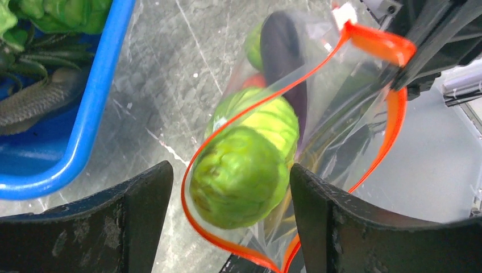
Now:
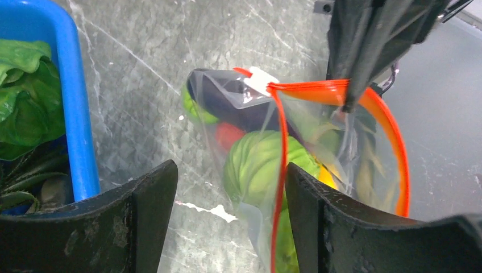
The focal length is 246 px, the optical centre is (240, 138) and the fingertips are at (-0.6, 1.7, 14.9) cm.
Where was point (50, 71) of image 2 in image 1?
out of view
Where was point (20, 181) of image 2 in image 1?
[41, 56]
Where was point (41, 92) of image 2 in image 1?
out of view
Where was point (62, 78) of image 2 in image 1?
out of view
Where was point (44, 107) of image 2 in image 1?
[91, 2]
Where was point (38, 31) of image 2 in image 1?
out of view
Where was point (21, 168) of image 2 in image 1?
[47, 46]
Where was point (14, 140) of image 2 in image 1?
[58, 14]
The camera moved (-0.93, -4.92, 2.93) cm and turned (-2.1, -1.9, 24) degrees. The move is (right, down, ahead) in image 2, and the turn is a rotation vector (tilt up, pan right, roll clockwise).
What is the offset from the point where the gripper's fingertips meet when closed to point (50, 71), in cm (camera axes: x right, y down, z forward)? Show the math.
In image 1: out of view, so can't triangulate
Depth by eye ~ 23.1 cm
Right of the camera ~ -18.1 cm
Down from the camera ~ -6.3 cm
Offset = (right, down, depth) - fingertips = (-18.1, -6.3, 23.1) - (-0.6, 1.7, 14.9) = (-17.5, -8.0, 8.2) cm
Would the fingertips close on that exact spot? no
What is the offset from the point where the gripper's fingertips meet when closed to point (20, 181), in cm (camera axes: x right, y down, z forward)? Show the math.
In image 1: (41, 56)
Lens distortion: small
Without the rotation = (41, 56) rotated by (2.1, 1.9, -24) degrees = (35, 134)
Disparity in y = 134 - 181 = -47 px
Pixels from centre = 134 - 138 = -4 px
Depth = (focal length * move down - pixels from centre * move ahead) / disparity = (246 * (-4.92) - (-4) * 2.93) / (-47) = (-1210.32 - (-11.72)) / (-47) = -1198.6 / (-47) = 25.5 cm
Right of the camera ~ -23.2 cm
Down from the camera ~ 4.6 cm
Offset = (right, down, depth) - fingertips = (-23.2, 4.6, 25.5) - (-0.6, 1.7, 14.9) = (-22.6, 2.9, 10.6) cm
Would the fingertips close on that exact spot? no
